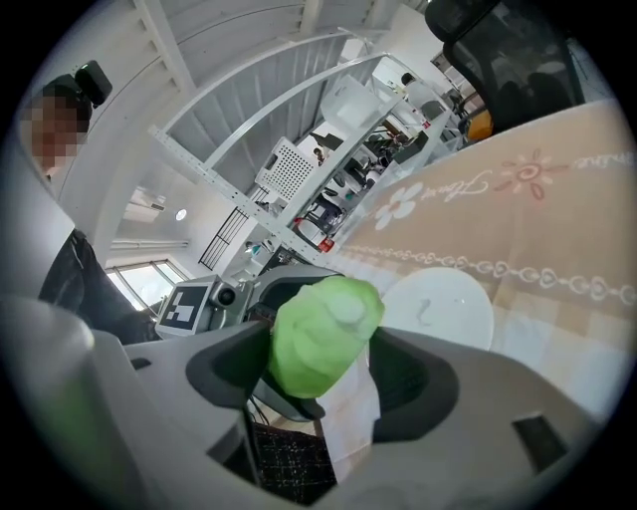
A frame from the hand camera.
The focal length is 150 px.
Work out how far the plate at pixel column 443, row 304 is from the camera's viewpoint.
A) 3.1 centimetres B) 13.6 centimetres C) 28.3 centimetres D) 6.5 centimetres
B
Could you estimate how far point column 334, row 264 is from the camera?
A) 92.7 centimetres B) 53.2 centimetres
B
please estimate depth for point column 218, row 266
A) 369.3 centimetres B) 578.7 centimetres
B
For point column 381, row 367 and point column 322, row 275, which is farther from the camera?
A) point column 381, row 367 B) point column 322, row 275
B
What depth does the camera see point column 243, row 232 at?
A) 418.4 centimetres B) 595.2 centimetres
B
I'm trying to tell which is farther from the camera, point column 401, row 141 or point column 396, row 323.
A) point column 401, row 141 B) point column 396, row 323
A
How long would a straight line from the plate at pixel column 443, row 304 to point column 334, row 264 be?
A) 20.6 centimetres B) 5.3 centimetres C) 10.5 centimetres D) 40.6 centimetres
D
